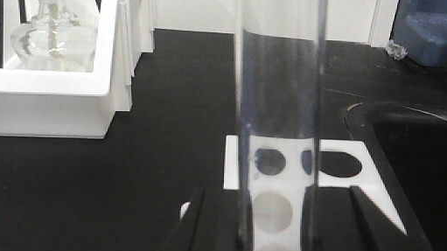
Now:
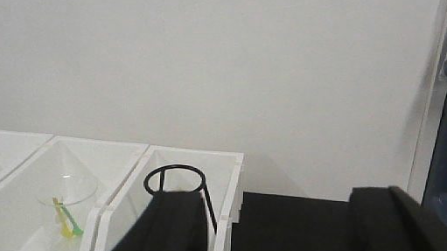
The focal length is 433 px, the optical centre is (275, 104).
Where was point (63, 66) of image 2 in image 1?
out of view
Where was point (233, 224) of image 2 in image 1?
[145, 55]
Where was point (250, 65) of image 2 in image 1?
out of view
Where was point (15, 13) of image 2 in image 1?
out of view
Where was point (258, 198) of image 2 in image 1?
[181, 34]
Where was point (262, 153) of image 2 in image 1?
out of view
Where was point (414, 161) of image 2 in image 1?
out of view
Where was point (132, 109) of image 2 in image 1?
out of view
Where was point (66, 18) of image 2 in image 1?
out of view
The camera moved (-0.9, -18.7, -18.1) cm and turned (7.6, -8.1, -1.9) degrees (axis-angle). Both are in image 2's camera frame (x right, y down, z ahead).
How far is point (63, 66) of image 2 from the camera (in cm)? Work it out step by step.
In image 1: out of view, so can't triangulate
Depth by eye ≈ 73.0 cm
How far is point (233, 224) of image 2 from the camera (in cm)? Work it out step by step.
In image 1: (145, 55)
Lens distortion: small
Without the rotation = (145, 55) rotated by (-7.6, 8.1, 1.9) degrees = (211, 110)
Parallax in y = 110 - 224 = -114 px
Pixels from centre = 110 - 104 = 6 px
Depth = (focal length · move down - pixels from centre · move ahead) / parallax = (433 · (-18.7) - 6 · (-18.1)) / (-114) = (-8097.1 - (-108.6)) / (-114) = -7988.5 / (-114) = 70.1 cm
